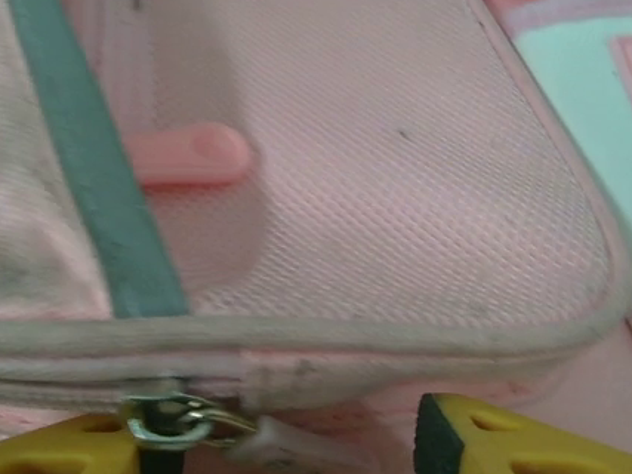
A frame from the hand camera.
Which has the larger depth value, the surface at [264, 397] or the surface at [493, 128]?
the surface at [493, 128]
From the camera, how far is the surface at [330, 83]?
around 0.137 m
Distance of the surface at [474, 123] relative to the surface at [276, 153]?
around 0.046 m
